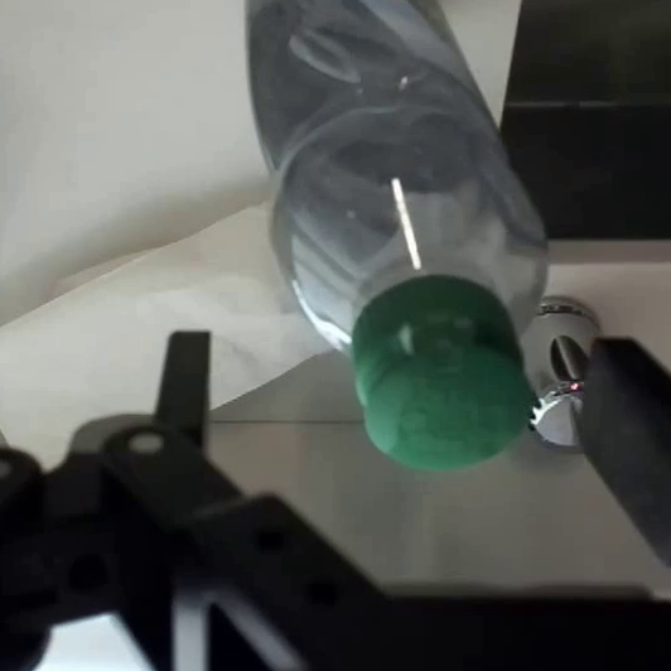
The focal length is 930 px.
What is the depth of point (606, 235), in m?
0.444
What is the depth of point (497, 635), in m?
0.089
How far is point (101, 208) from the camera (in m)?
0.396
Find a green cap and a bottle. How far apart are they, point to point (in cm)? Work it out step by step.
Green cap: at (448, 397), depth ≈ 14.9 cm
Bottle: at (408, 236), depth ≈ 17.2 cm
Difference across the image ≈ 2.7 cm
Depth difference = 17.2 - 14.9 = 2.3 cm
Distance = √(difference across the image² + depth difference²) = √(2.7² + 2.3²) = 3.5 cm
